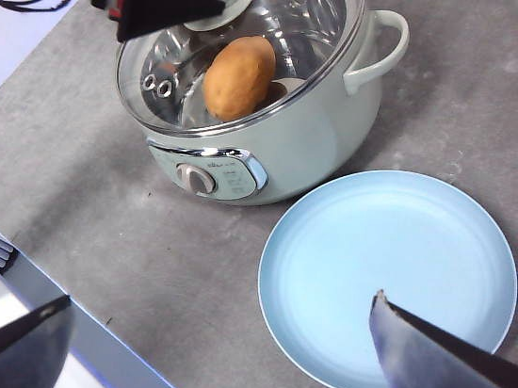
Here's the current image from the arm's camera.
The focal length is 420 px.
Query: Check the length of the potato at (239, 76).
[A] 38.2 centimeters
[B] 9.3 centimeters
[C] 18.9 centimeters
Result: [B]
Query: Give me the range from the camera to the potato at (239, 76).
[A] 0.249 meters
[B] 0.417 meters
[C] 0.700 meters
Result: [B]
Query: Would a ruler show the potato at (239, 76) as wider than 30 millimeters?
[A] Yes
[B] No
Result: [A]
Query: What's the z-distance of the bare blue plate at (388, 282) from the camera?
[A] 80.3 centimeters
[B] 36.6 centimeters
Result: [B]
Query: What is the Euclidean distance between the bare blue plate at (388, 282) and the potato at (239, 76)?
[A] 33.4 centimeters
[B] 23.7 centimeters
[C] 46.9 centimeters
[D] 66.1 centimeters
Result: [B]
